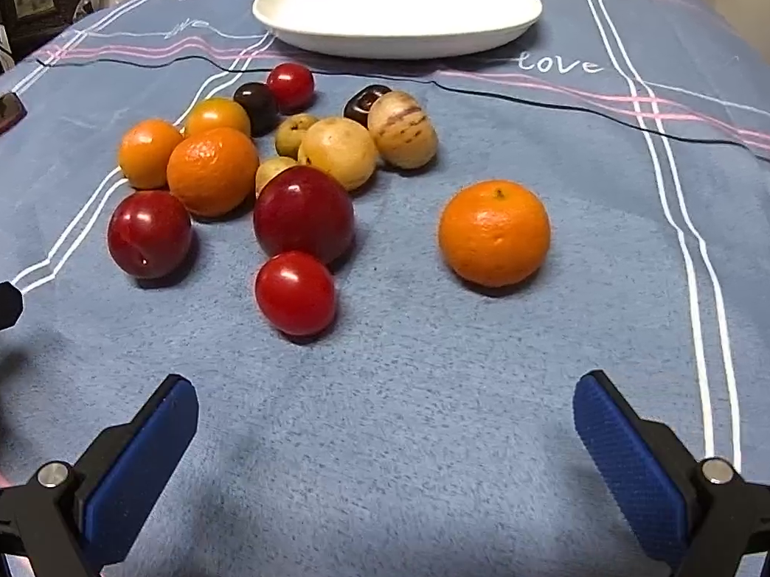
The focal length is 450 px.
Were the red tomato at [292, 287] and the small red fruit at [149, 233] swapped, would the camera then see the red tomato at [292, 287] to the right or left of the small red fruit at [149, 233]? left
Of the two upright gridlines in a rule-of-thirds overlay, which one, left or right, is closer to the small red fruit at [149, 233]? left
